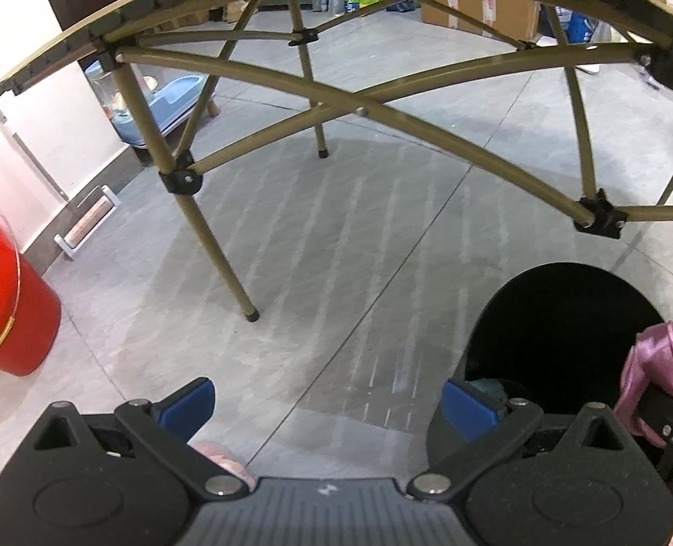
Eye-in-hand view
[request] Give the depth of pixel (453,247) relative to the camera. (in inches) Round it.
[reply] 24
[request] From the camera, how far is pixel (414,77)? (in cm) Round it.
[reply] 20
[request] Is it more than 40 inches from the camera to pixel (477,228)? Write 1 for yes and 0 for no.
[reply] 0
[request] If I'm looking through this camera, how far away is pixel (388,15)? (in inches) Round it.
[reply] 59
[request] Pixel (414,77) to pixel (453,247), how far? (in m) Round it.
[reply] 0.45
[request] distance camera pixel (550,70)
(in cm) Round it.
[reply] 104
